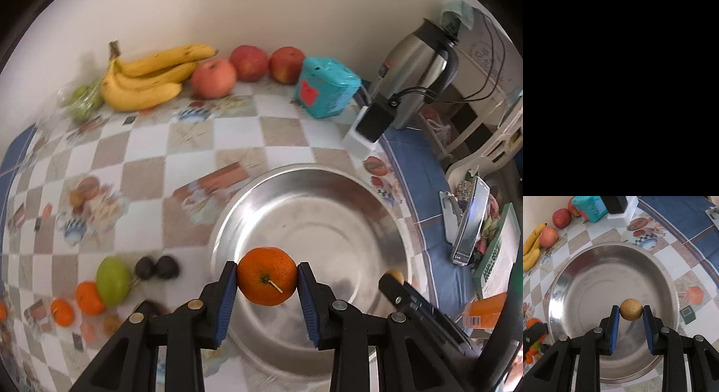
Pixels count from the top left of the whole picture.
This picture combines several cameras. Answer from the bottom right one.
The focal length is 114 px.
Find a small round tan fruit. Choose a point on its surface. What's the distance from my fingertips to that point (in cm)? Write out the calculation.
Where the fingertips would meet: pixel (630, 310), depth ≈ 12.9 cm
Small round tan fruit: pixel (631, 309), depth ≈ 11.5 cm
Forward = object depth − fingertip depth = 11.5 − 12.9 = -1.4 cm
Right of the fingertips ≈ 0.0 cm
Down from the fingertips ≈ -0.5 cm
Straight-line distance = √(forward² + right² + down²) = √((-1.4)² + 0.0² + (-0.5)²) = 1.5 cm
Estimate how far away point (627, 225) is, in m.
0.242
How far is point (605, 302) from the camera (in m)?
0.191
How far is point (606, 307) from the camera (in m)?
0.188
